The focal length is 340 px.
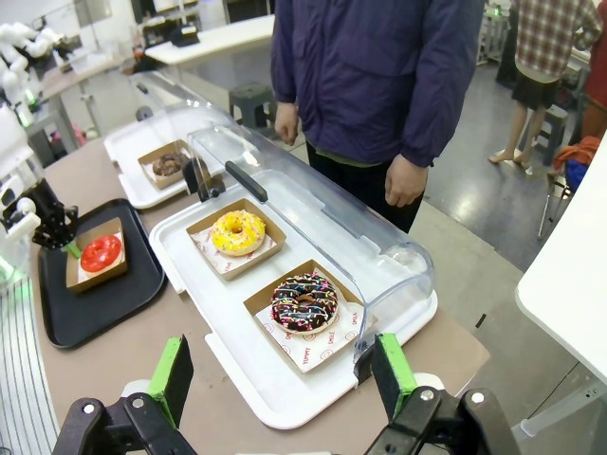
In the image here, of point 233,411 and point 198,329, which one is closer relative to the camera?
point 233,411

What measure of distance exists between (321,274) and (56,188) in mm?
837

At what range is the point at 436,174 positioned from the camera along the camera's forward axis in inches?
80.62

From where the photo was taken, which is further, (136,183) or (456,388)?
(136,183)

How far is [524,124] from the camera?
1949 millimetres

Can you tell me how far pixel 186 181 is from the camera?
71.2 centimetres

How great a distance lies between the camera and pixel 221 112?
2.185ft

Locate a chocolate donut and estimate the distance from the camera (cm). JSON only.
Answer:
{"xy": [169, 164], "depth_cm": 77.2}

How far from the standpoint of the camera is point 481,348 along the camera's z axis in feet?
1.424

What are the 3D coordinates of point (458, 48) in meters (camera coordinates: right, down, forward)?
(0.253, -0.304, 0.466)

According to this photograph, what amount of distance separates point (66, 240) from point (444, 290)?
1411 millimetres

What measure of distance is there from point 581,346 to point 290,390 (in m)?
0.461

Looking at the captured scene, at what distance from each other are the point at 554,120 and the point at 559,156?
2.013 ft

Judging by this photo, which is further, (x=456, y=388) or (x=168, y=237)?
(x=168, y=237)

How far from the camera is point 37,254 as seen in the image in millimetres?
622

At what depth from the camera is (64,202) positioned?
0.765 m

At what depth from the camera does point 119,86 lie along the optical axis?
11.170ft

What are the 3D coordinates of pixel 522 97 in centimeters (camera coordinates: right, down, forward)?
(136.0, -85.7, 172.0)
